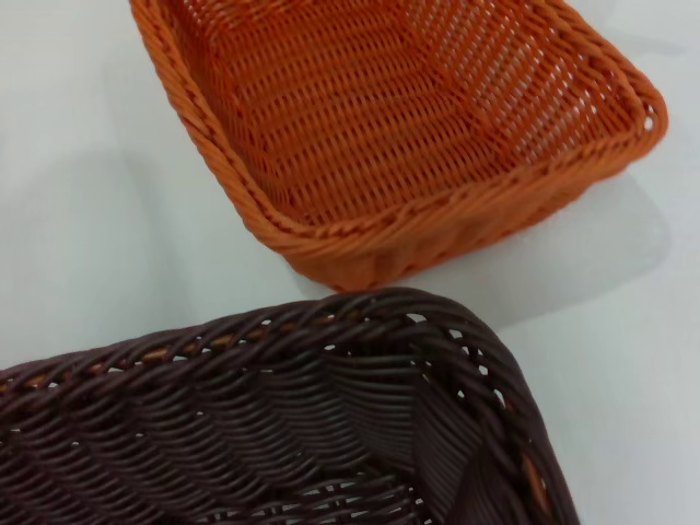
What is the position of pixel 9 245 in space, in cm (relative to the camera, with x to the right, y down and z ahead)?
(-18.2, -1.0, 34.9)

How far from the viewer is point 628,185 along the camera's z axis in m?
0.37

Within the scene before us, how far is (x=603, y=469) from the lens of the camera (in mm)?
282

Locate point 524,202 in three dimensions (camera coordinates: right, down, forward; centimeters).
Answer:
(7.0, -2.6, 27.9)

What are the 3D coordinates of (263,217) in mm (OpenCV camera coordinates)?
(-37, -18, 259)

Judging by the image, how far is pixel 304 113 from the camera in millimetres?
392

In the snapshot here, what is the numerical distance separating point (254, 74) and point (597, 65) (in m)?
0.20

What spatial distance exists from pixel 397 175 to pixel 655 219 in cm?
14.0

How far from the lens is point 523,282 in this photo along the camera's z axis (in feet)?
1.10

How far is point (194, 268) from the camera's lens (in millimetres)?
339

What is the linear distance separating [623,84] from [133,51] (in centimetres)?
30.2

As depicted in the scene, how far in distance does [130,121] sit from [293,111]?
97mm

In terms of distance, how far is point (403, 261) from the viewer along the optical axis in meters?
0.31

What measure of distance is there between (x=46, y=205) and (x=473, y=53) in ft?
0.83

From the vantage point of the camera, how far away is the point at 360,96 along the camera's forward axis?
399 mm

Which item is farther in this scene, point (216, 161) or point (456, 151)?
point (456, 151)

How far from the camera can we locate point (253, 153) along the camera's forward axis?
0.37 meters

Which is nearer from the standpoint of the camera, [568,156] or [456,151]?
[568,156]

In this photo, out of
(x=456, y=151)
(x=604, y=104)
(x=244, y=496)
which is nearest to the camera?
(x=244, y=496)

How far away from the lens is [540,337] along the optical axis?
0.32 m

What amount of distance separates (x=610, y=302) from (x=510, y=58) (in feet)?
0.47

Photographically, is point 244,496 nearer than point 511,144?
Yes

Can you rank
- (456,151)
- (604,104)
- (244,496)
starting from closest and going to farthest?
1. (244,496)
2. (604,104)
3. (456,151)
